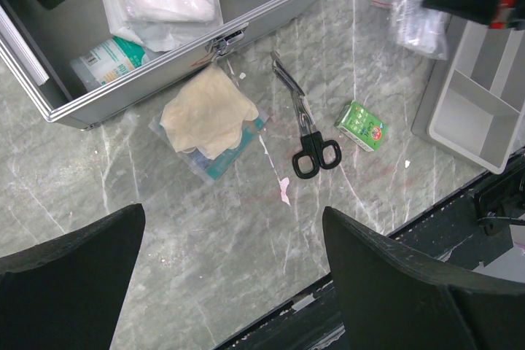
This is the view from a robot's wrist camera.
### In the approach direction, what's the distance between the fingertips and the small green box seen at 362,127 in cm? Leave out the unit.
19.1

### Quick sanity check: is the shallow grey divided tray seen at 480,84 closer than 60 centimetres to the end effector tips? Yes or no?
Yes.

### Which side of the fingers is the small green box seen at 362,127 on, and how far over in cm?
13.9 to the right

